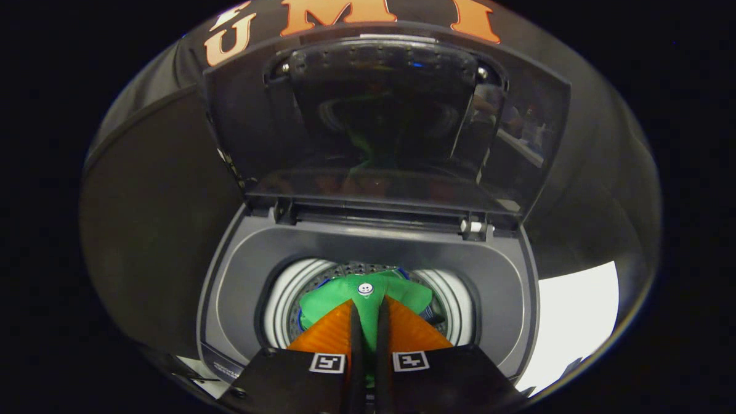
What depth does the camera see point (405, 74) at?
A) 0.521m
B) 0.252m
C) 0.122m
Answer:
C
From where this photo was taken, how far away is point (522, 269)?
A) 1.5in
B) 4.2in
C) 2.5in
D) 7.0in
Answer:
D
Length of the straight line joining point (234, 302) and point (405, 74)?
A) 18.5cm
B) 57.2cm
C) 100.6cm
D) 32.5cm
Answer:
D
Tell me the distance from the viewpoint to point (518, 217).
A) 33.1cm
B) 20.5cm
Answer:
B
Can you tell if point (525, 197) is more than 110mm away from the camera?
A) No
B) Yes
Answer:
B
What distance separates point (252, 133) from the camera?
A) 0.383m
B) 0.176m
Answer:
B
